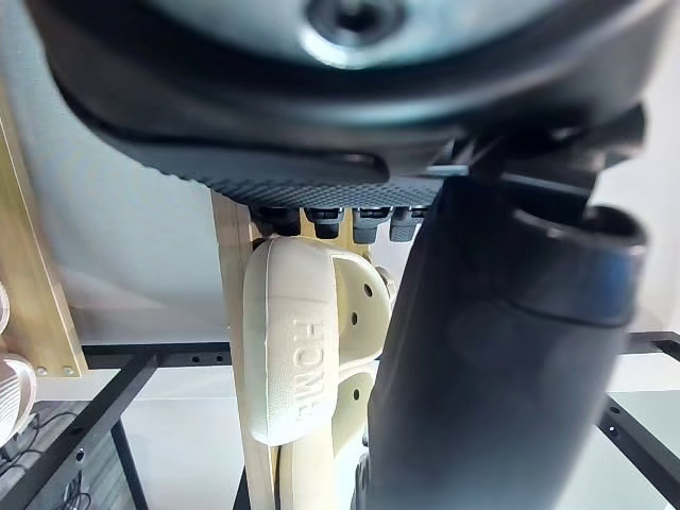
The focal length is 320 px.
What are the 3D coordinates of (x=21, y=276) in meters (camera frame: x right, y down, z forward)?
(-0.361, 0.007, 0.340)

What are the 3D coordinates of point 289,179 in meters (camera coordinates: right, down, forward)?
(-0.013, -0.018, 0.063)

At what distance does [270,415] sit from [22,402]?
444 millimetres

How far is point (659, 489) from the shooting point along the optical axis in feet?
0.92

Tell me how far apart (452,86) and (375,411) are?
0.202ft

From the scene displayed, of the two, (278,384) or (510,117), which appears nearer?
(510,117)

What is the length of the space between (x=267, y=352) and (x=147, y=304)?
0.38 meters

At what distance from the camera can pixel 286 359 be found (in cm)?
10.8

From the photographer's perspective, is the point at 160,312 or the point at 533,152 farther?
the point at 160,312

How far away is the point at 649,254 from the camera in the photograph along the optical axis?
1.427ft

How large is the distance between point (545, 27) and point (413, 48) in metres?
0.01

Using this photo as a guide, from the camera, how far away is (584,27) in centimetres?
3.4

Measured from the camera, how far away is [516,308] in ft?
0.16

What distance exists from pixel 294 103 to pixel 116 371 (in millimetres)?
516

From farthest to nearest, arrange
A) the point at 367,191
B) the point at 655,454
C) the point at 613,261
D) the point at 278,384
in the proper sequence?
the point at 655,454 > the point at 278,384 > the point at 367,191 > the point at 613,261

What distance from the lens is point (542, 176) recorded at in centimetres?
4.7

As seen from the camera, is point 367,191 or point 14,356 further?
point 14,356

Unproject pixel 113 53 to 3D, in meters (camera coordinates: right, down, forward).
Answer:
(-0.034, -0.030, 0.044)

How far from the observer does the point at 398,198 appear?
0.07 meters

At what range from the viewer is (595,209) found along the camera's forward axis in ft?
0.16

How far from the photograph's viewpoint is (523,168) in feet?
0.16

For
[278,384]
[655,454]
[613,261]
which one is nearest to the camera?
[613,261]
